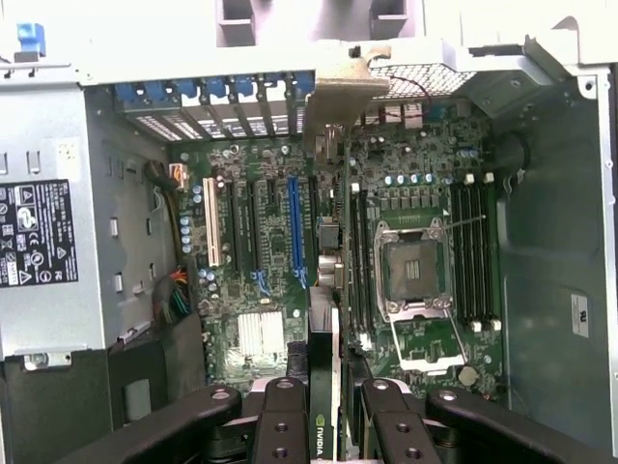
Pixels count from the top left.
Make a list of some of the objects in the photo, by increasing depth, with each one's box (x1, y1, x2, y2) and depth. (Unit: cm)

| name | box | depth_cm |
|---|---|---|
| white heat sink | [238, 311, 285, 356] | 38.1 |
| green motherboard | [170, 105, 503, 399] | 38.3 |

